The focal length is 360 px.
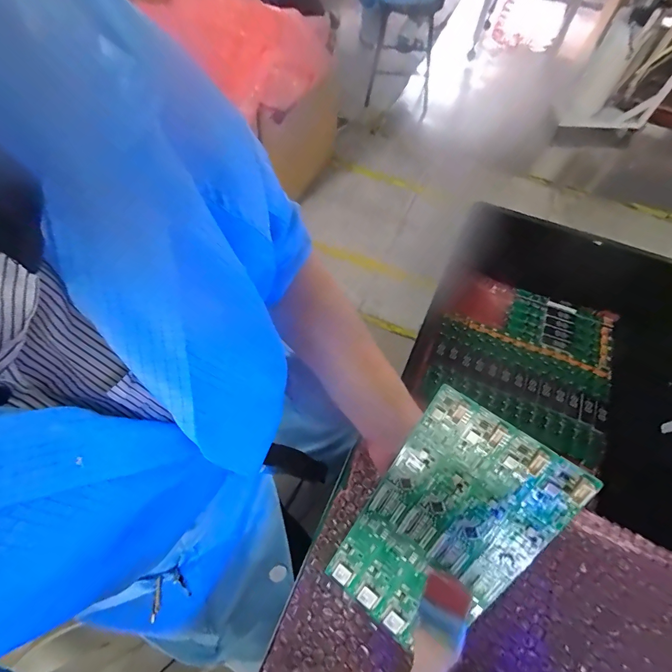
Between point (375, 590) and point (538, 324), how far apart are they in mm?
685

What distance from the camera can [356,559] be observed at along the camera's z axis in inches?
11.50

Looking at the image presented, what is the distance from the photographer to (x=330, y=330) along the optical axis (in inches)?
13.12

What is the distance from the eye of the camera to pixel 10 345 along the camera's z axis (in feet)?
0.503

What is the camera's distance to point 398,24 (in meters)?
2.275

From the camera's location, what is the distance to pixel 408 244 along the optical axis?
172.2 centimetres

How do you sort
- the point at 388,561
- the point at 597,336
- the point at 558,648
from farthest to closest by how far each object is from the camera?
1. the point at 597,336
2. the point at 558,648
3. the point at 388,561

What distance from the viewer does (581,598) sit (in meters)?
0.333

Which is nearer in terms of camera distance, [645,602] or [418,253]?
[645,602]

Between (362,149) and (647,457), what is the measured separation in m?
1.944

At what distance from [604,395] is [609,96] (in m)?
2.189

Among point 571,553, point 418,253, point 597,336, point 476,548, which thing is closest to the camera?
point 476,548

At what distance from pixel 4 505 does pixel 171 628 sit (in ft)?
1.123

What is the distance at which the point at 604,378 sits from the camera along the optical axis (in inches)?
28.52

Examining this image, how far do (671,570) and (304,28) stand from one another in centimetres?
172.1

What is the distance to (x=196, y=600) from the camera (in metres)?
0.394

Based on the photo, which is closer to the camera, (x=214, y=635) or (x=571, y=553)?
(x=571, y=553)

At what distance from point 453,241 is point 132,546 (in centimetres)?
165.0

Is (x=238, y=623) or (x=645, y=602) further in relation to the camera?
(x=238, y=623)

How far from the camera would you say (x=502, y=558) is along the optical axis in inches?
9.35

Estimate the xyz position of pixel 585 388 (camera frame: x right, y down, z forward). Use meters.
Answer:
(0.477, 0.102, 0.693)

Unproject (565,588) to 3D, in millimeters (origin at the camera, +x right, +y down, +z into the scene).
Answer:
(216, 238, 337)

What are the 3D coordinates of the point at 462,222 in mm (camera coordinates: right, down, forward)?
(564, -502, 1635)
